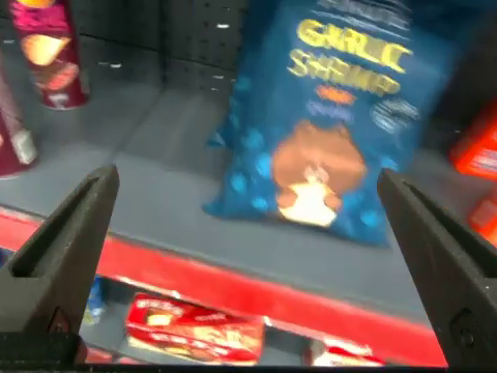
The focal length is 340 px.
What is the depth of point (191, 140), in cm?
46.5
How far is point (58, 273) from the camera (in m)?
0.08
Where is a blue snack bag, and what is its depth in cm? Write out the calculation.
Pixel: (331, 114)
Opposite edges: (252, 74), (420, 131)
Size in the image = √((420 − 252)² + (131 − 74)²) = 177 px
Actual size ≈ 16.7 cm
Distance = focal length × actual size ÷ size in the image = 340 × 16.7 ÷ 177 = 32.1 cm
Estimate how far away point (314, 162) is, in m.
0.31
